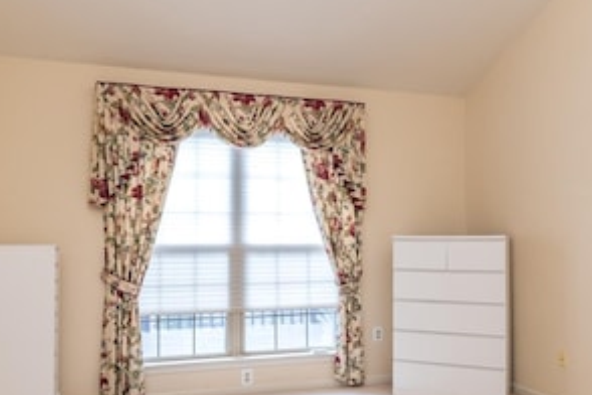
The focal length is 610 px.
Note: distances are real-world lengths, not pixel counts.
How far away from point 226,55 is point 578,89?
2.36m

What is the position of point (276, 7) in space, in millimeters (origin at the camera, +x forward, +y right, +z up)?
(3922, -124, 1209)

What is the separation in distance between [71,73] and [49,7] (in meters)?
0.59

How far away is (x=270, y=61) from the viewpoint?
174 inches

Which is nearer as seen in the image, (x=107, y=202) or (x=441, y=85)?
(x=107, y=202)

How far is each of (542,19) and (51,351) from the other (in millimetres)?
3877

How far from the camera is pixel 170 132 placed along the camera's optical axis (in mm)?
4292

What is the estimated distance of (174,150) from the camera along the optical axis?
431cm

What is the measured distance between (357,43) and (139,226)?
2001 mm

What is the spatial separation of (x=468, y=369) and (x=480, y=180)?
158 centimetres

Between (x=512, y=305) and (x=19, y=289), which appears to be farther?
(x=512, y=305)

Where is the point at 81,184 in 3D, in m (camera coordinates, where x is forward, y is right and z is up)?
(4.16, -1.48, 0.08)

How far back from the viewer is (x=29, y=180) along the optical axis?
4.04 m

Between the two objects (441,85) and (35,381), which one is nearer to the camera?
(35,381)

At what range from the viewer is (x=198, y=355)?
4427 millimetres

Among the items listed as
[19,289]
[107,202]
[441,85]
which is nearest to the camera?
[19,289]

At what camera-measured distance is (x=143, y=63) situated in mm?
4295

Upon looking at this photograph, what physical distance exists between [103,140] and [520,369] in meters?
3.42

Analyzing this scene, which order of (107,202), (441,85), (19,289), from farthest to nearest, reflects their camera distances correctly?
1. (441,85)
2. (107,202)
3. (19,289)

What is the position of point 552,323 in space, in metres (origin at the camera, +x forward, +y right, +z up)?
(4.13, 1.76, -0.87)

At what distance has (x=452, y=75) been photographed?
16.0 feet

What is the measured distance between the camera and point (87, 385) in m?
4.05

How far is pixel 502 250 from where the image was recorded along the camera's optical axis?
13.3 ft
